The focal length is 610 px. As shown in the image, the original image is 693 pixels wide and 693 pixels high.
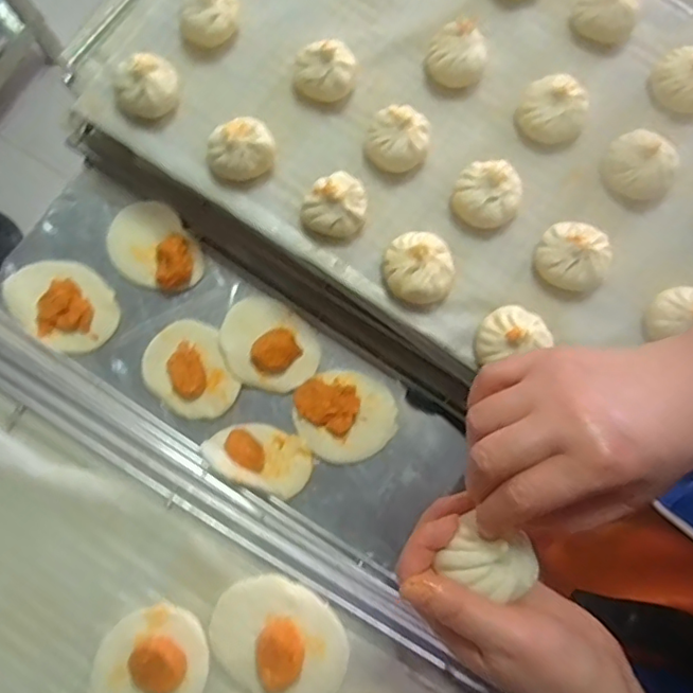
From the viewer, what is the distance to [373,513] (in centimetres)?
58.5

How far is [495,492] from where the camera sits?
0.994ft

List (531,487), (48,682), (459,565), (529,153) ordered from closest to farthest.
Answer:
(531,487), (459,565), (48,682), (529,153)

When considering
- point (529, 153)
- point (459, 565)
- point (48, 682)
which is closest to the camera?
point (459, 565)

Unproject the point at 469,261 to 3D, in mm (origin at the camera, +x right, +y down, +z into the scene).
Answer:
(109, -75, 539)

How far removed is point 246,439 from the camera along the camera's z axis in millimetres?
583

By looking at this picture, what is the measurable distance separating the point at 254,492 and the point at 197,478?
0.179 ft

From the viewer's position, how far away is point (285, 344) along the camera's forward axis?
1.931ft

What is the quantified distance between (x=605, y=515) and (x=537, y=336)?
0.684 feet

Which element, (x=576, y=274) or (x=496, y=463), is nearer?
(x=496, y=463)

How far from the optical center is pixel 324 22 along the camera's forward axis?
0.575 m

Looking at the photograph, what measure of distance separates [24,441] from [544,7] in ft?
2.008

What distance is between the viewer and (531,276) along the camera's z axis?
0.536 meters

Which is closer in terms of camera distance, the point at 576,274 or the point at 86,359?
the point at 576,274

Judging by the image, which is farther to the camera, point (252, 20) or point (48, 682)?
point (252, 20)

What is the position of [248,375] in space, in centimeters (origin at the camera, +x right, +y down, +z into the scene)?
(-9.6, 2.8, 59.3)

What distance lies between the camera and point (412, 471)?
1.946 ft

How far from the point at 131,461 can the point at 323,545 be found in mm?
182

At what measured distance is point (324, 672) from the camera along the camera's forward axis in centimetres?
47.3

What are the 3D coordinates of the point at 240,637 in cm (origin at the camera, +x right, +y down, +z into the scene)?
(-8.3, 22.6, 47.6)

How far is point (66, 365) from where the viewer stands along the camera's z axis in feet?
1.881

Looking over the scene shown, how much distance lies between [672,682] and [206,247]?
51.7 cm

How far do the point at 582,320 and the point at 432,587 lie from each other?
29.9 cm
